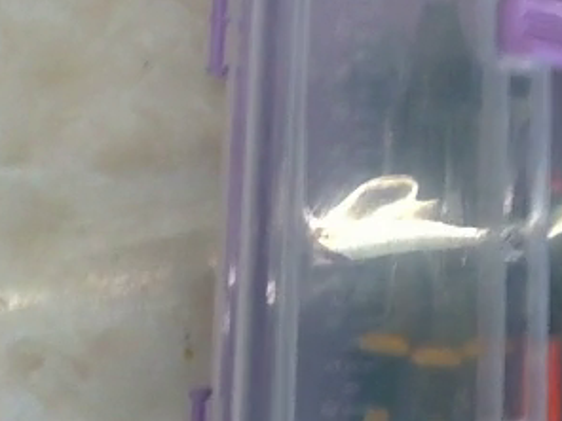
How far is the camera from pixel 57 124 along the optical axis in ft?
1.000

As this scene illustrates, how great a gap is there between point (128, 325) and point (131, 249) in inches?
1.17

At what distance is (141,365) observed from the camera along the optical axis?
304 mm

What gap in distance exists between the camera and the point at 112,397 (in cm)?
30.4

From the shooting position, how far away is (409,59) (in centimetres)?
22.1

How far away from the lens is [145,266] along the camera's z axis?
30.5 centimetres

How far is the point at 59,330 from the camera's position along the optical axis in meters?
0.304

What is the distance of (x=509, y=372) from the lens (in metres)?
0.187

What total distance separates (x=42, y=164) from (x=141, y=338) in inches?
3.14

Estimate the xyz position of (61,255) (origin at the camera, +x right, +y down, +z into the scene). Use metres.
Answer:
(-0.086, 0.017, 0.304)

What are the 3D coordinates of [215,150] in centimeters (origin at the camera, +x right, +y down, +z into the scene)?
(-2.6, -2.5, 30.6)

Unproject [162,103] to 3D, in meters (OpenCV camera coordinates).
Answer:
(-0.048, -0.044, 0.306)

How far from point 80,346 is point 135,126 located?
0.293ft

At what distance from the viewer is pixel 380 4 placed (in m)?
0.221

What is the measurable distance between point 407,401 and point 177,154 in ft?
0.442

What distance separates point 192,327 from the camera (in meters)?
0.305
